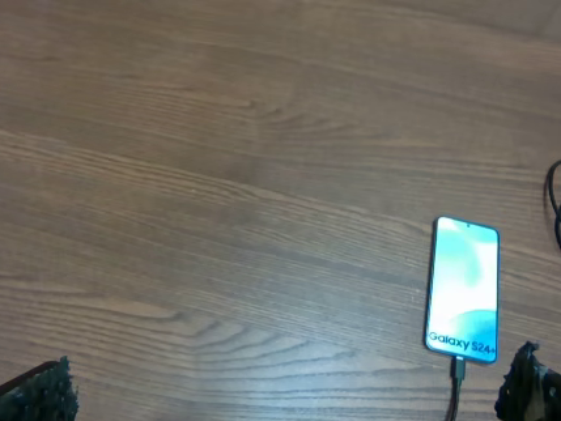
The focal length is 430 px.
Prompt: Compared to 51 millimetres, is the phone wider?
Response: yes

